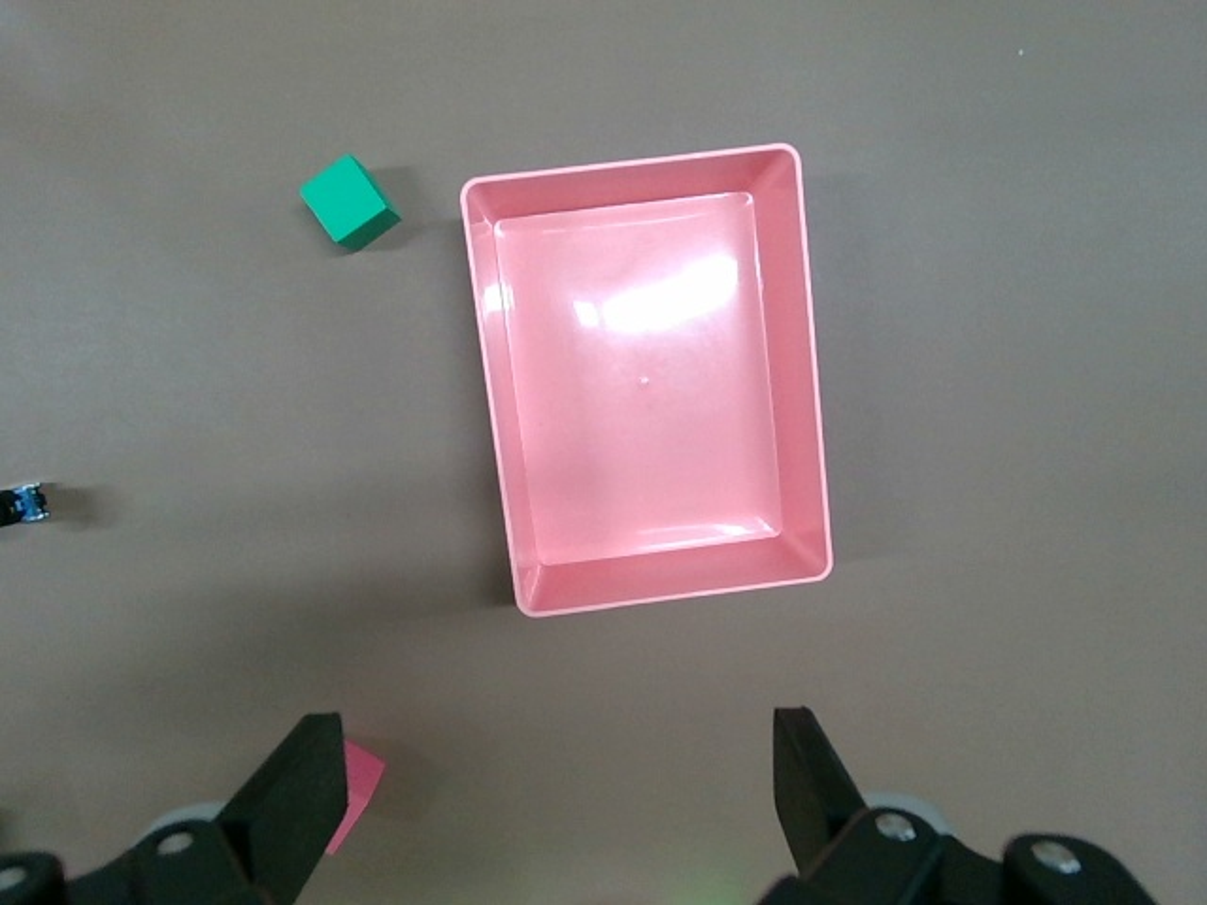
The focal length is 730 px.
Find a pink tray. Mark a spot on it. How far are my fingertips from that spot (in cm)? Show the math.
Where the fingertips would meet: at (559, 721), depth: about 16.4 cm
Pink tray: at (811, 376), depth: about 53.6 cm
Forward = object depth - fingertip depth = 53.6 - 16.4 = 37.2 cm
Right of the fingertips: about 16.1 cm
Down from the fingertips: about -11.8 cm
Distance = sqrt(forward^2 + right^2 + down^2) = sqrt(37.2^2 + 16.1^2 + (-11.8)^2) = 42.2 cm
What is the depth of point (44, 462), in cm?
61.8
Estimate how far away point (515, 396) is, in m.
0.619
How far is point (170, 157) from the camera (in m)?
0.587
